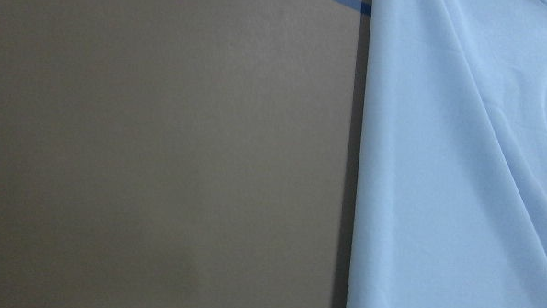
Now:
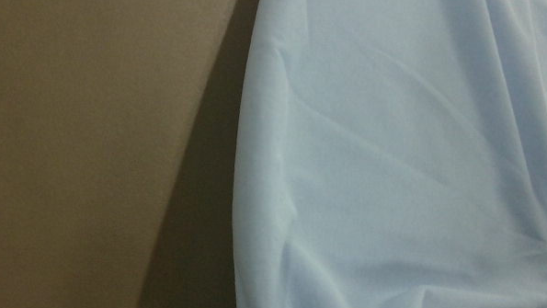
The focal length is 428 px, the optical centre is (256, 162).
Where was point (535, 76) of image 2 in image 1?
out of view
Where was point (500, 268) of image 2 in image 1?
out of view
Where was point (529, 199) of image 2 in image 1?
out of view
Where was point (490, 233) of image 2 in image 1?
out of view
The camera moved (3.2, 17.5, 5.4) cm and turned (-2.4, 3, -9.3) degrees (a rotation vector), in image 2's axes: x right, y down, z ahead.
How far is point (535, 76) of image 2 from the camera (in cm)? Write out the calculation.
In image 1: out of view, so can't triangulate
Depth ~ 33.7 cm
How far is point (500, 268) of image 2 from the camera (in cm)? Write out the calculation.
In image 1: out of view, so can't triangulate
Depth ~ 29.2 cm
